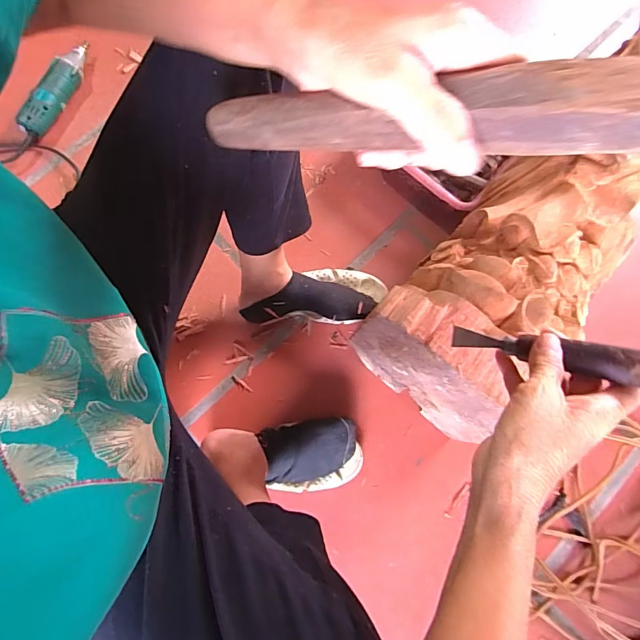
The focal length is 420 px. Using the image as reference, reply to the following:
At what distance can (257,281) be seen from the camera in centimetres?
61.3

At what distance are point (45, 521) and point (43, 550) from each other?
1.3 cm

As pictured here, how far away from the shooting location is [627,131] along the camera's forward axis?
0.582ft

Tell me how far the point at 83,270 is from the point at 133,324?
56mm

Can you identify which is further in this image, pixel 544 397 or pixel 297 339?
pixel 297 339

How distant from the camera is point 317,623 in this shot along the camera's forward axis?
12.07 inches

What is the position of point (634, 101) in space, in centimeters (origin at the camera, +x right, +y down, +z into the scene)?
(12.7, -8.9, 17.2)

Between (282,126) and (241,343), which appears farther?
(241,343)

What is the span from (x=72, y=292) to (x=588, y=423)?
36.1 centimetres

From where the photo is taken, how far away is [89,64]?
0.78 meters

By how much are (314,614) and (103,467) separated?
0.18 metres

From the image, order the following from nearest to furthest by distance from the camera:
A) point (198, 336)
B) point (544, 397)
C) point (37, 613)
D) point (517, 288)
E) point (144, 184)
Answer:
1. point (37, 613)
2. point (544, 397)
3. point (144, 184)
4. point (517, 288)
5. point (198, 336)

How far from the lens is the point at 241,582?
327 mm

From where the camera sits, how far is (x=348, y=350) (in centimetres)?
70.9

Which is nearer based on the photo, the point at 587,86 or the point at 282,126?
the point at 587,86

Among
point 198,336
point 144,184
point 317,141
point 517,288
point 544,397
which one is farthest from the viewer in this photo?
point 198,336

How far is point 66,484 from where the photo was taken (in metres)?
0.22

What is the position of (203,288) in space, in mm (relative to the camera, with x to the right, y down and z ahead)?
(-199, -56, 706)

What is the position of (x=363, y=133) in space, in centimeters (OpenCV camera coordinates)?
(2.4, -10.5, 23.1)

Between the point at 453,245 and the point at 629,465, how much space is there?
474 mm

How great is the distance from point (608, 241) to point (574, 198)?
0.218ft

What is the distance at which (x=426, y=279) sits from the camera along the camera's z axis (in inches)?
19.66

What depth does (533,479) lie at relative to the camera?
11.04 inches
